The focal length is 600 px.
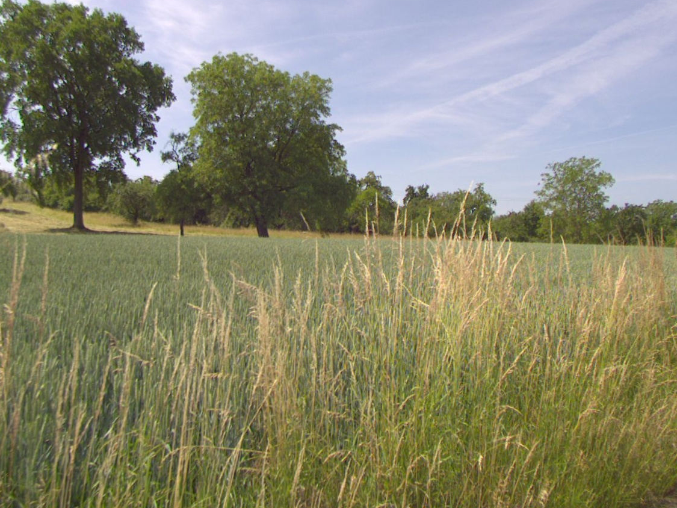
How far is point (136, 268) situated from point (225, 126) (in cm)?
3783

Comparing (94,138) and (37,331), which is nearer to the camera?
(37,331)

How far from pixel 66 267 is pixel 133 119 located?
4326cm

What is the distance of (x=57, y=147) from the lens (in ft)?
153

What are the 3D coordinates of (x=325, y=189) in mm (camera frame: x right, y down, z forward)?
(-1180, -5151, 49382)

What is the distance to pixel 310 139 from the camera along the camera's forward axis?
2032 inches

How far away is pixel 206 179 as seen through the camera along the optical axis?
4429 cm

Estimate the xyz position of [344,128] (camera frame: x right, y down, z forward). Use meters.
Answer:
(0.39, -9.80, 48.73)

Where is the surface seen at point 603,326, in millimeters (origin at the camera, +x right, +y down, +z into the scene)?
(1965, 521, 4707)

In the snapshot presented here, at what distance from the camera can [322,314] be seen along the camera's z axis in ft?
16.5

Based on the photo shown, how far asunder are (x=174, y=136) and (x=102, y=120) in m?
6.13

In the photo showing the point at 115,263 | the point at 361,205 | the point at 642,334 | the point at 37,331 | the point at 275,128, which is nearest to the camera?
the point at 37,331

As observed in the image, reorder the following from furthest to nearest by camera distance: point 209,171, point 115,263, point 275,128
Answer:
point 275,128, point 209,171, point 115,263

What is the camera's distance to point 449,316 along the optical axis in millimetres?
4374

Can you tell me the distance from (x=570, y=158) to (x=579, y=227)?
8.97 meters

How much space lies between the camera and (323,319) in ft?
15.9

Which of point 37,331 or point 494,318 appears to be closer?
point 37,331

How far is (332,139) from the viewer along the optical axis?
48826 mm

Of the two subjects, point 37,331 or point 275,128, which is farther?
point 275,128

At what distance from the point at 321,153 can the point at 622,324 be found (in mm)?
48575

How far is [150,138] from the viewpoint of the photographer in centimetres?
5885

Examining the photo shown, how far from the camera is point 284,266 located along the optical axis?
10398 millimetres

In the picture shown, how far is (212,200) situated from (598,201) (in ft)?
168
